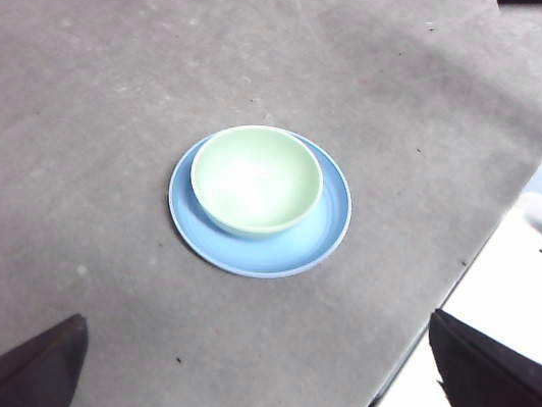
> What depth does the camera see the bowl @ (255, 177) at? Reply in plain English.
The camera is 53.7 centimeters from the bowl @ (255, 177).
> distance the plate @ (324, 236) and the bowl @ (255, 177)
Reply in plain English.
My estimate is 10.6 centimeters.
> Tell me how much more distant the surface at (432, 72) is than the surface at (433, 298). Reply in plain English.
20.5 centimeters more distance.
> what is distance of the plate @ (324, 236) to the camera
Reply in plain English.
Approximately 50.2 centimeters.
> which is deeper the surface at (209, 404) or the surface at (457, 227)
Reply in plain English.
It would be the surface at (457, 227).
